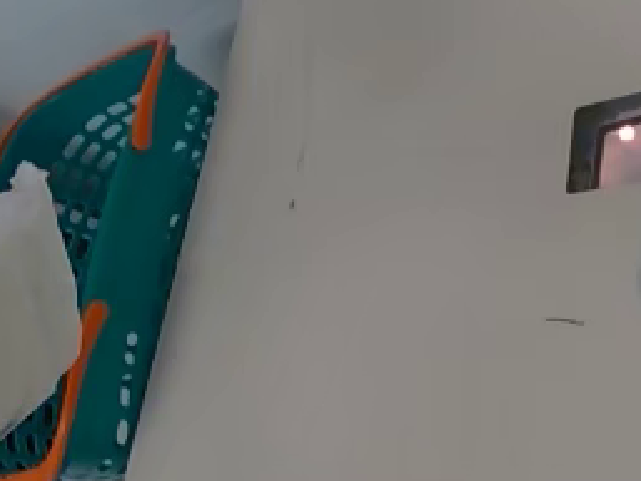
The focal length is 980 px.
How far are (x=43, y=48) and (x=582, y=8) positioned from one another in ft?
2.47

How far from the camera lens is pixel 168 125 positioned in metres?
0.78

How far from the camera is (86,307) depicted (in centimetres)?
71.9

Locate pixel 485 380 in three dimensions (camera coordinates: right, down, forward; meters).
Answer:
(0.086, 0.072, 0.503)

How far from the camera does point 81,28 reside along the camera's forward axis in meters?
1.06

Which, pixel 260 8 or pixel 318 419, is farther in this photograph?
pixel 260 8

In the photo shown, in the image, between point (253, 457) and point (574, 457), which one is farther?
point (253, 457)

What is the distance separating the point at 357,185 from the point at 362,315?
9.0 cm

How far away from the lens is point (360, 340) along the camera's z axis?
584mm

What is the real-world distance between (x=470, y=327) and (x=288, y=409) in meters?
0.15

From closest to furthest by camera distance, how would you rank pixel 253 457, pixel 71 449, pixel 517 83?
pixel 517 83 → pixel 253 457 → pixel 71 449

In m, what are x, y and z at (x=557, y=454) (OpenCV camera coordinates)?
(0.112, 0.102, 0.456)

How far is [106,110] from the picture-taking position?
37.38 inches

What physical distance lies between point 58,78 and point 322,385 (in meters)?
0.73

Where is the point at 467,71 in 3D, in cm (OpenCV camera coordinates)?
(8.9, -10.2, 58.7)

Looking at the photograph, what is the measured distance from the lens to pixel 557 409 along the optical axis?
464mm

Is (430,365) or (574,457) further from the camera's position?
(430,365)

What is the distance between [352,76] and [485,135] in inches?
5.67

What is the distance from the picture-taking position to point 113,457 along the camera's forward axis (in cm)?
73.6

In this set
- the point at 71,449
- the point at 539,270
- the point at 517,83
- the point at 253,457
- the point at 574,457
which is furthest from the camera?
the point at 71,449

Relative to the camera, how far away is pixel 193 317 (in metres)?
0.73

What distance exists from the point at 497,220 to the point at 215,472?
0.26 m

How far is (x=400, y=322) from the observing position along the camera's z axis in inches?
22.21
